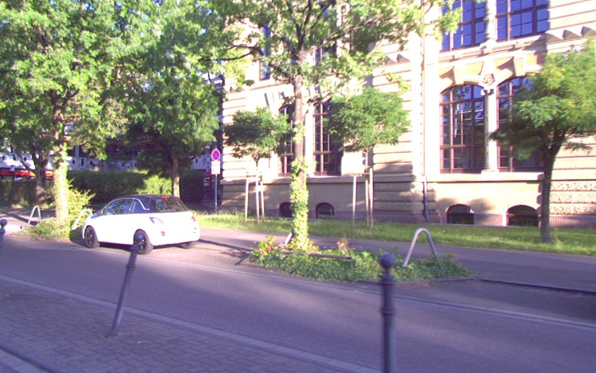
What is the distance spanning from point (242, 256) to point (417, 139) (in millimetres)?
11576

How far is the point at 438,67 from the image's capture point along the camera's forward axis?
21.1 metres

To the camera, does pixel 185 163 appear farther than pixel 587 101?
Yes

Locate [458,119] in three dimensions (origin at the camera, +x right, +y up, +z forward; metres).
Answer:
(6.67, 2.71, 21.58)

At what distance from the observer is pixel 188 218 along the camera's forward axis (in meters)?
12.7

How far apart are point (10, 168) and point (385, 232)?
161 feet

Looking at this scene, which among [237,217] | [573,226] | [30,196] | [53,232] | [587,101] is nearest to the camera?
[587,101]

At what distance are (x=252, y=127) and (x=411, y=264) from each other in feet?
34.0

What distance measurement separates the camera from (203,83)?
656 inches

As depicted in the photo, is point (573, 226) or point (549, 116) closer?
point (549, 116)

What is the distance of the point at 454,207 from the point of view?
20887 mm

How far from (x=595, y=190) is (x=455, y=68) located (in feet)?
21.6

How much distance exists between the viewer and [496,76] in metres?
19.8

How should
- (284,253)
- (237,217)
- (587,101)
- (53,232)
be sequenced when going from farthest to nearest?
(237,217), (53,232), (587,101), (284,253)

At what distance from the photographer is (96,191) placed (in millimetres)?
30725

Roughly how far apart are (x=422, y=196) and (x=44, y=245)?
14.4 meters

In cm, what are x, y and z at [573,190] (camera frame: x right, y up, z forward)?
(944, -13, 1818)

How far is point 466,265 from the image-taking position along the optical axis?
9502 millimetres

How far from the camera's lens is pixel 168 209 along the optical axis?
12.2 meters

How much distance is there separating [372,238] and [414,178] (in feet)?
19.4

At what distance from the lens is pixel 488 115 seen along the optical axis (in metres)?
23.4

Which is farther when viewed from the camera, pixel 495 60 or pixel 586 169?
pixel 495 60

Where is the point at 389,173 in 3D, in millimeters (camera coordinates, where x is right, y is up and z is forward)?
(3738, 511, 21163)
